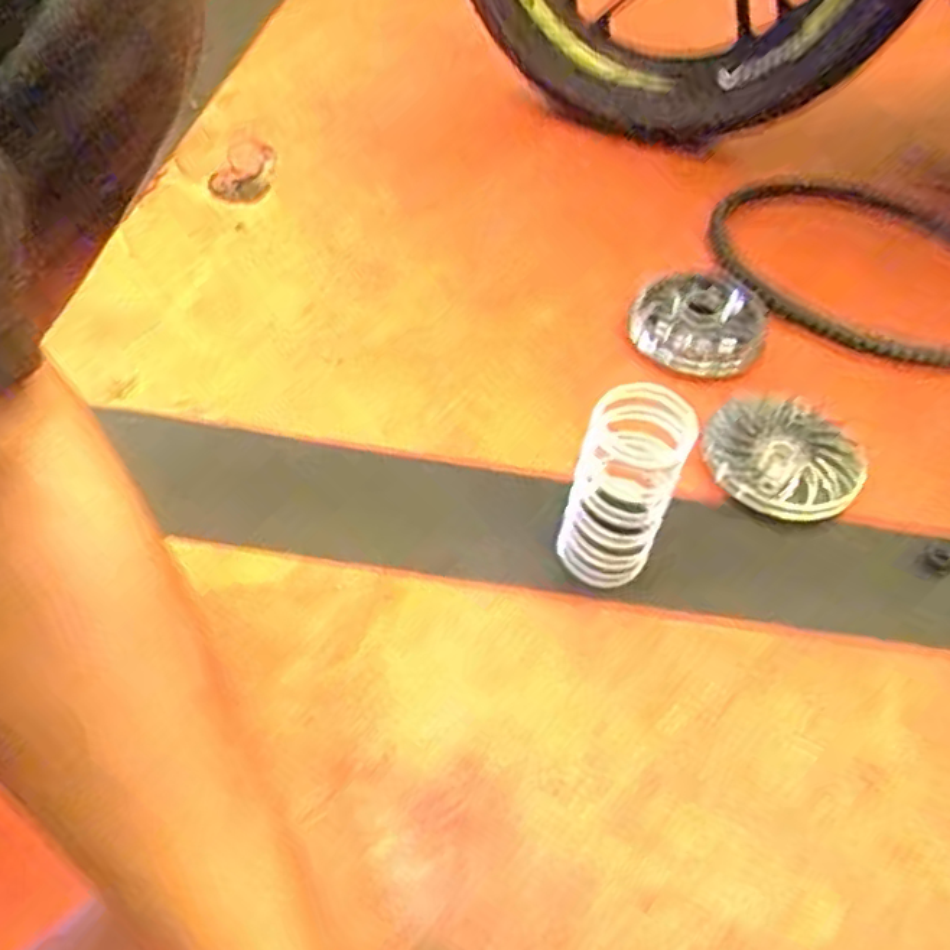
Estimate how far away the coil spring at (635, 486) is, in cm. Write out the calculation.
Opposite edges: (661, 386), (581, 583)
Physical size: about 12.8 cm
Size in the image = sqrt((661 - 581)^2 + (583 - 386)^2) = 213 px
Focal length: about 830 px
Distance from the camera = focal length * physical size / size in the image = 830 * 12.8 / 213 = 49.9 cm
